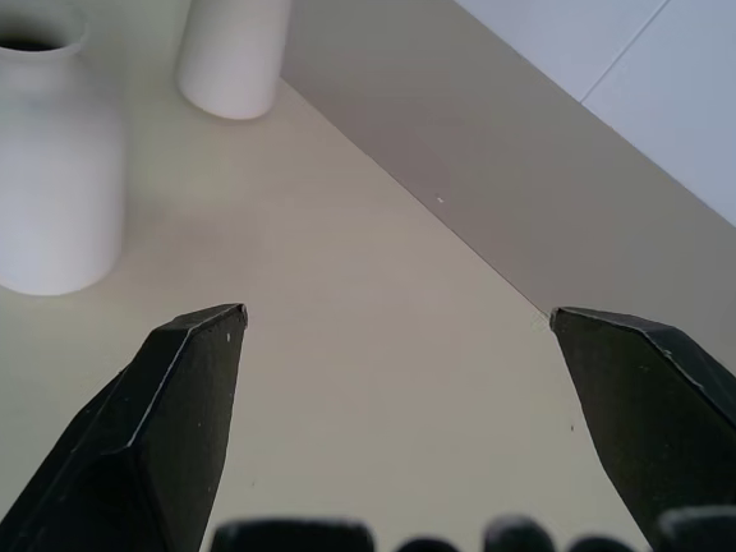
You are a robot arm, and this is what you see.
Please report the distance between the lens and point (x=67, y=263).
261 mm
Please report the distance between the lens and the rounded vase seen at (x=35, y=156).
202 mm
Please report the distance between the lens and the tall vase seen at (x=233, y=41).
357 mm
